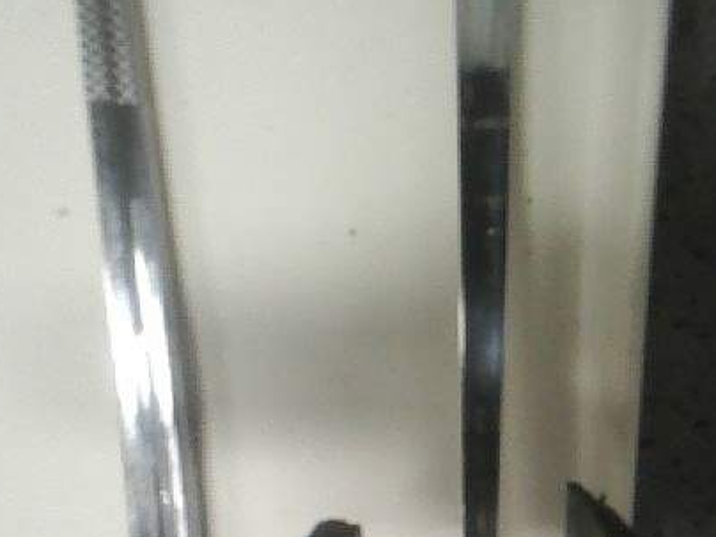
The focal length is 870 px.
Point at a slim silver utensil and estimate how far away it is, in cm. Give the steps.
Pixel: (140, 284)
Endpoints: (108, 315), (181, 308)
Span in the image = √((181 - 108)² + (315 - 308)²) = 73 px
Actual span ≈ 1.2 cm
Distance from the camera = focal length × actual span / span in the image = 870 × 1.2 / 73 = 14.3 cm
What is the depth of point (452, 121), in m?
0.136
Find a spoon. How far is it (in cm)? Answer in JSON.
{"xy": [486, 78], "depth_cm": 13.3}
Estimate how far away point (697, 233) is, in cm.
14.2
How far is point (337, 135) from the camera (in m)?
0.138
